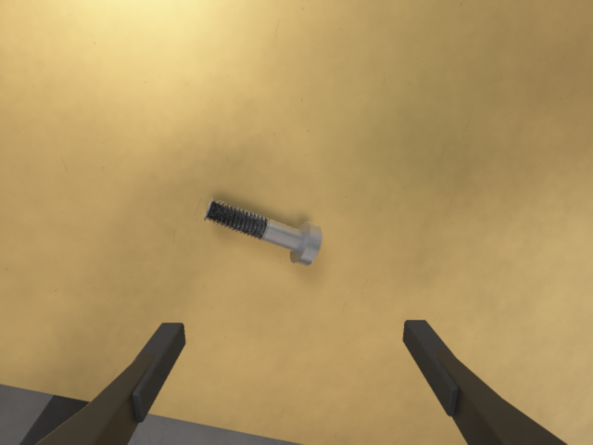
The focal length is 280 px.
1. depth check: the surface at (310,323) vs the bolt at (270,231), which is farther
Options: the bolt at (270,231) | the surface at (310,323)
the surface at (310,323)
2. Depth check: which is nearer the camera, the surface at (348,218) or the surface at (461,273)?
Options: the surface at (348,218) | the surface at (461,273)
the surface at (348,218)
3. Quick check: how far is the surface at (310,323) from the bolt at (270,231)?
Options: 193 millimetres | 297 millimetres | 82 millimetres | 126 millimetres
126 millimetres
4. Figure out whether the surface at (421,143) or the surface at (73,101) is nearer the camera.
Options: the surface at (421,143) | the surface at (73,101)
the surface at (73,101)
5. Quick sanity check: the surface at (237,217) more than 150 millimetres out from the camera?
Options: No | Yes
Yes
